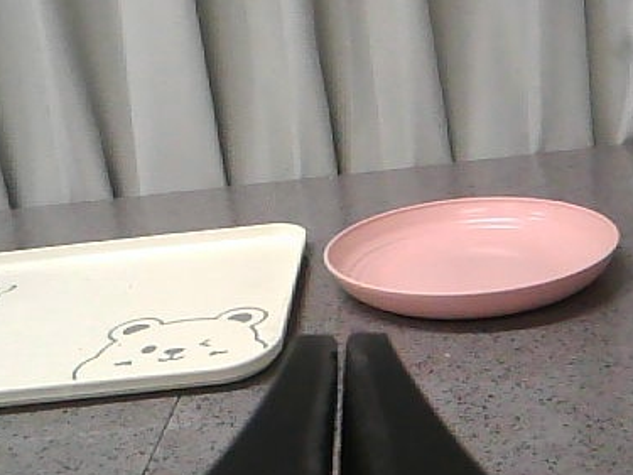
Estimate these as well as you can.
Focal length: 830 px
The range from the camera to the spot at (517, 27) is 35.1 in.
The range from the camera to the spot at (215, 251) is 27.6 in.
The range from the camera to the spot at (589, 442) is 14.9 in.
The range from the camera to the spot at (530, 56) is 35.1 in.
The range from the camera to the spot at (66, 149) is 37.2 in.
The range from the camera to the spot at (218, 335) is 21.1 in.
